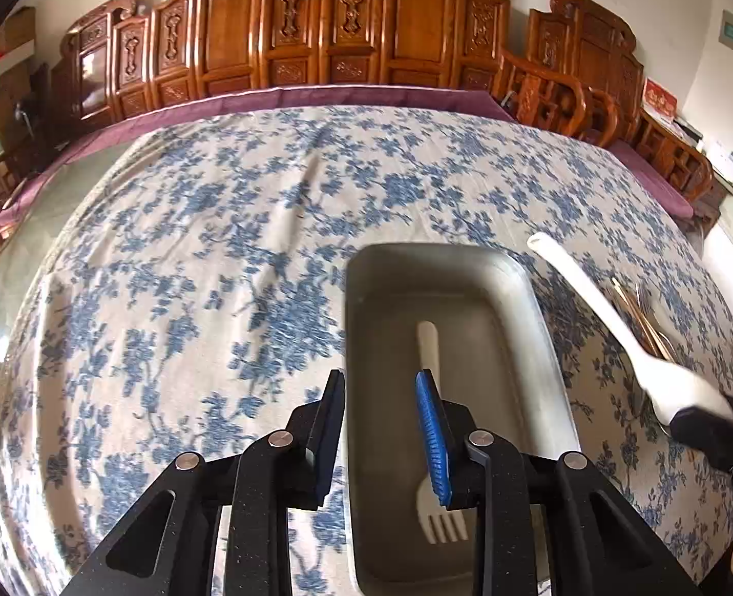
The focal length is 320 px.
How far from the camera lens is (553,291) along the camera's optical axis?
256 millimetres

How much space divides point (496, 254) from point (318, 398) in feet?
0.50

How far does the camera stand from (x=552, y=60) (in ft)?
2.77

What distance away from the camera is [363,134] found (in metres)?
0.42

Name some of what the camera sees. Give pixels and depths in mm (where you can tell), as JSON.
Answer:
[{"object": "grey metal tray", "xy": [433, 251], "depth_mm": 209}, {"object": "white plastic fork", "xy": [427, 349], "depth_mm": 212}, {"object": "blue-flowered cloth", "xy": [202, 285], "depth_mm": 243}, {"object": "spoon", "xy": [607, 315]}]

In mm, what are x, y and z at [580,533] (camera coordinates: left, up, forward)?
(-42, -47, 38)

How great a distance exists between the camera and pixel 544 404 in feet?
0.53

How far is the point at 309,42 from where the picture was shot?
834 millimetres

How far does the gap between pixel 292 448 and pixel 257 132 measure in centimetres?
47.9

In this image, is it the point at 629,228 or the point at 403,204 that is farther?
the point at 629,228

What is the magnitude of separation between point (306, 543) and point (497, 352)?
0.18m

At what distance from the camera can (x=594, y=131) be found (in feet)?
2.12

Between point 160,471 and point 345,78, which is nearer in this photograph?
point 160,471

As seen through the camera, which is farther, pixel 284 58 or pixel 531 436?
pixel 284 58

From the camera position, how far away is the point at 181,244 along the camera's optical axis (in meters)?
0.27

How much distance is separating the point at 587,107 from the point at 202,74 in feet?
4.19

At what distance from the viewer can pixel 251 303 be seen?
0.769 ft

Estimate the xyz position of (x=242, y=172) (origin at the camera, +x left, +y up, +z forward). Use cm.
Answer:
(15.5, 15.5, 34.8)
